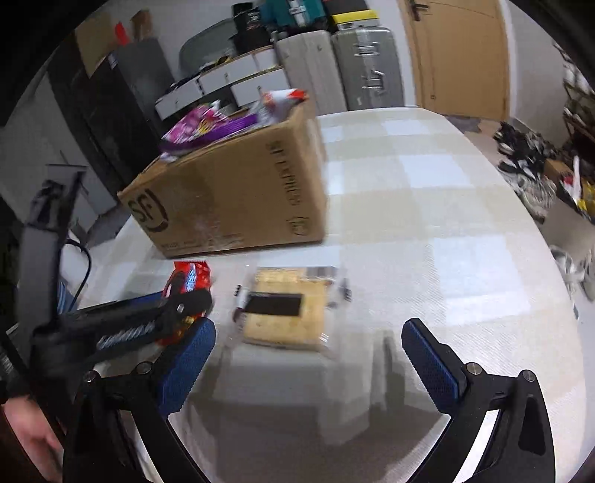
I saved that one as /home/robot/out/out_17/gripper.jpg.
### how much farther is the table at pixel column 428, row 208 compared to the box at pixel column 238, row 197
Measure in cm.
3.1

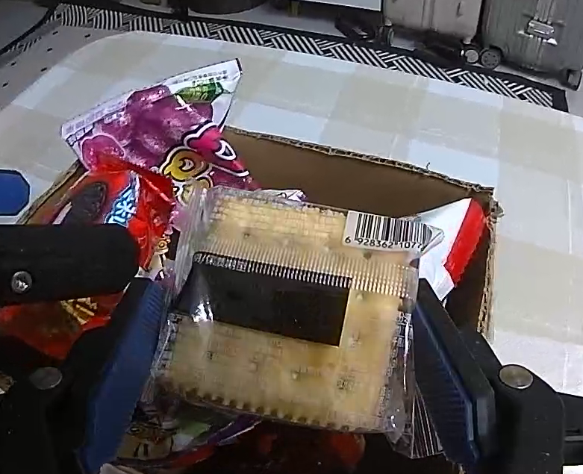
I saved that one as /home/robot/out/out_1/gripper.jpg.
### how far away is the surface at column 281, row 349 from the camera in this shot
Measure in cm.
11.4

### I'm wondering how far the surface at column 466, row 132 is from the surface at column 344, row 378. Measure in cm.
33.2

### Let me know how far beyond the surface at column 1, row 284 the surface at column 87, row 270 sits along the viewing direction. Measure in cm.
2.0

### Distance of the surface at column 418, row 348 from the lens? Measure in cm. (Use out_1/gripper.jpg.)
10.8

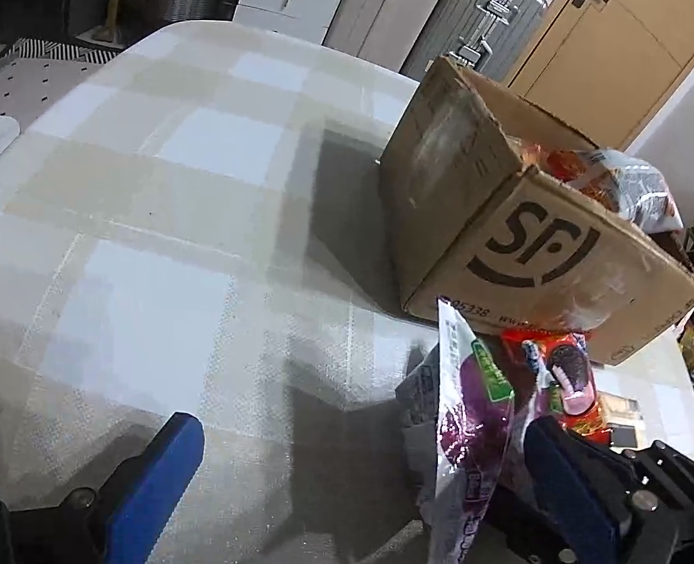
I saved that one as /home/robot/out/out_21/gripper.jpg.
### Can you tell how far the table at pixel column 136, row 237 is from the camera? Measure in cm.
17.8

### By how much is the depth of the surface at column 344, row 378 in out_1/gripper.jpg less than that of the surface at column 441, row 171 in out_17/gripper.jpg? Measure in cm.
12.4

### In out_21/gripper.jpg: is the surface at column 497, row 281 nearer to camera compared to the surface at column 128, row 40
Yep

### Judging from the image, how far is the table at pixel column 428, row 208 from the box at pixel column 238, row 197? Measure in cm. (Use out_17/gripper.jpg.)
17.7

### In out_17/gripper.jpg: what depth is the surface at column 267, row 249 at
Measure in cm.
21.9

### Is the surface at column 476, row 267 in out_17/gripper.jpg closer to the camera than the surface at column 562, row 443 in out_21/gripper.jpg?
Nope

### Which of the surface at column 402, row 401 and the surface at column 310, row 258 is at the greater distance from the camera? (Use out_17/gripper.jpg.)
surface at column 310, row 258

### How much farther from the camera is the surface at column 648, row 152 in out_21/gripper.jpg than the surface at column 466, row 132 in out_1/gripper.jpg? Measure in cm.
142.7

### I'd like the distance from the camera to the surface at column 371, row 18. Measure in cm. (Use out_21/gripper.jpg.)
130.0

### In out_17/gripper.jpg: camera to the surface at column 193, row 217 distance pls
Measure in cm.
19.1

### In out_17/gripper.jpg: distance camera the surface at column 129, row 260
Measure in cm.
31.2

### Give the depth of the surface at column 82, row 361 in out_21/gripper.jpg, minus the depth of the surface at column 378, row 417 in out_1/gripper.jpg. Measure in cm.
2.1

